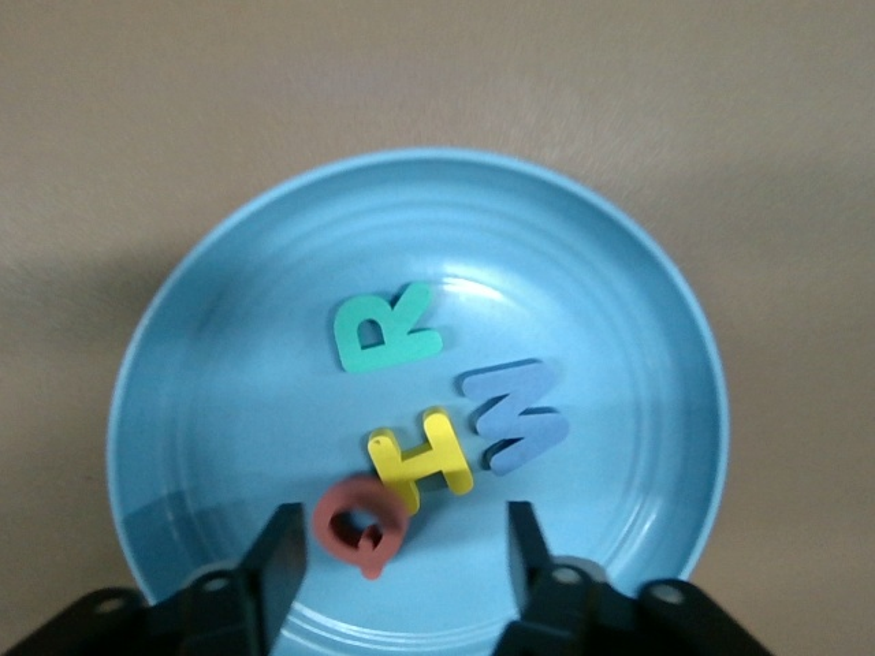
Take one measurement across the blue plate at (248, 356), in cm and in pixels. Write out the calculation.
Physical size ≈ 19.3 cm
Edge pixels: (112, 403), (726, 403)
Size in the image = 726 − 112 = 614 px
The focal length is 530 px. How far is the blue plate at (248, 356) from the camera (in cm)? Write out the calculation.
Distance = focal length × physical size / size in the image = 530 × 19.3 / 614 = 16.7 cm
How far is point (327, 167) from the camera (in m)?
0.151
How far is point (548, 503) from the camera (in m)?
0.194
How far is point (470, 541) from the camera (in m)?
0.193
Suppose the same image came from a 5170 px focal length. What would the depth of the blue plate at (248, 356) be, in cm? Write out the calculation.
Distance = focal length × physical size / size in the image = 5170 × 19.3 / 614 = 162.5 cm
